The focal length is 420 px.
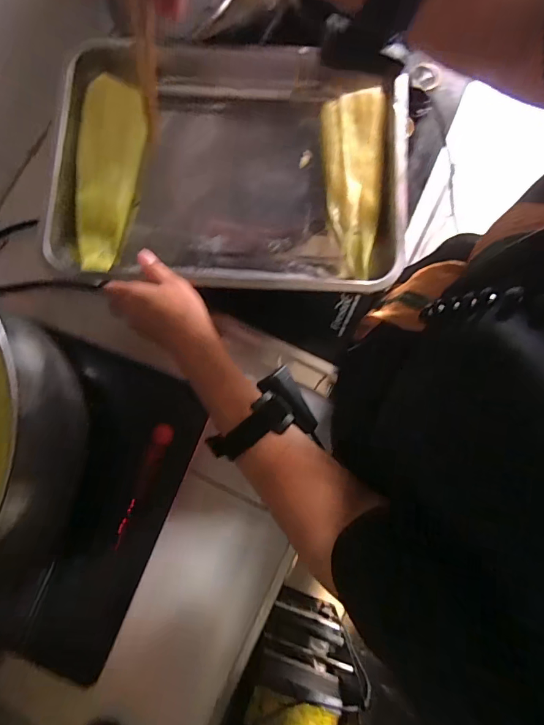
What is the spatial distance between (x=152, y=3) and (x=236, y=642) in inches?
24.87

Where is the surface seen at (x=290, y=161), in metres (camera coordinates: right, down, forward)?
(0.022, -0.242, 0.509)

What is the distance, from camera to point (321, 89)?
1.670 ft

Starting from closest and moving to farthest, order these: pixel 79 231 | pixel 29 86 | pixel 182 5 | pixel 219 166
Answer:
1. pixel 182 5
2. pixel 79 231
3. pixel 219 166
4. pixel 29 86

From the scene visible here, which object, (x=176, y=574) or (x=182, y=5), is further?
(x=176, y=574)

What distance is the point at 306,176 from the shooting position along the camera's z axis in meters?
0.51

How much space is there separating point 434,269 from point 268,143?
26.9 centimetres

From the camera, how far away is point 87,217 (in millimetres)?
474

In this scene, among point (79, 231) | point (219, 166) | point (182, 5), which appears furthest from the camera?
point (219, 166)

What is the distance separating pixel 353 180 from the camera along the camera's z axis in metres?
0.48

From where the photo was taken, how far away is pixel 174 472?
50.8cm

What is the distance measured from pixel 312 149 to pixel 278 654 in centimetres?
102.9

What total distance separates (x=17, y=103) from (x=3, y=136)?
4.8 centimetres

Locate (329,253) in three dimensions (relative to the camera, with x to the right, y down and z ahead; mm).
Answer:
(67, -128, 497)

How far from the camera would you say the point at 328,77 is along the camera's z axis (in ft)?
1.66

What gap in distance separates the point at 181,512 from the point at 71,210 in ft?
1.22

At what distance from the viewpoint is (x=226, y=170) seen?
516 millimetres

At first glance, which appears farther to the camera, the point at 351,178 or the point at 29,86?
the point at 29,86

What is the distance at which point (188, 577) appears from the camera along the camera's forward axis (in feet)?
1.74

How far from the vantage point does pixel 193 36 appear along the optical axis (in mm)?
490

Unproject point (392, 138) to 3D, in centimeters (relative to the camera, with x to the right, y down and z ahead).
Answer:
(13.8, -25.6, 48.4)

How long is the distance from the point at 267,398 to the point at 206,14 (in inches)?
17.33

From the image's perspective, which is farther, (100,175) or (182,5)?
(100,175)
